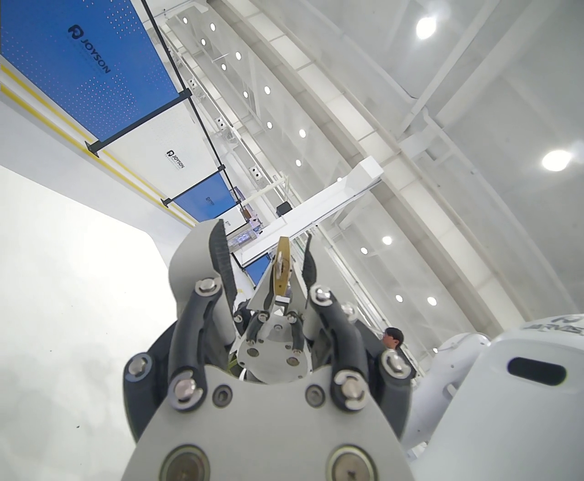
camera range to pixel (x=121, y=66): 5.3 feet
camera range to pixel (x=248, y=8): 19.6 feet
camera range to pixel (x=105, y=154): 7.4 feet
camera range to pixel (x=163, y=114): 7.3 feet
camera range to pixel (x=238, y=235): 20.4 feet
